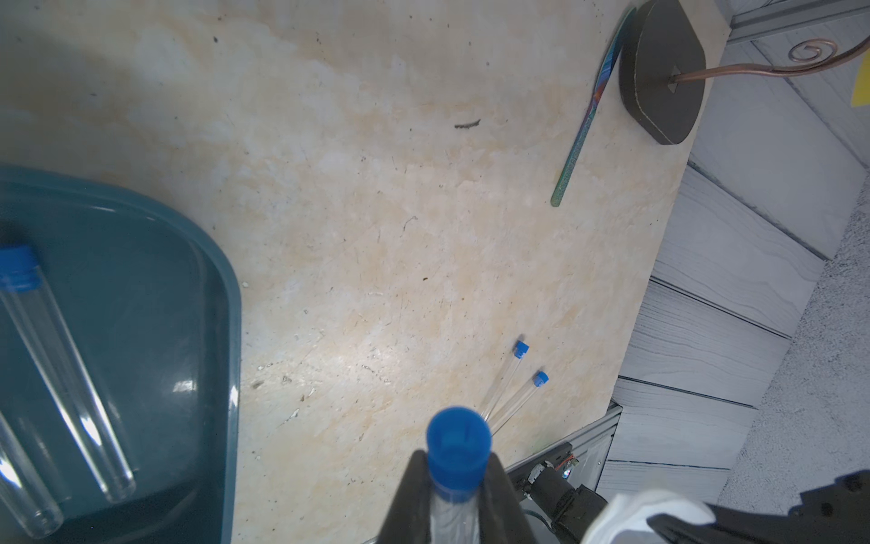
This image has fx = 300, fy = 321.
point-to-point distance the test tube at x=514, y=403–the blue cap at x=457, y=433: 42 cm
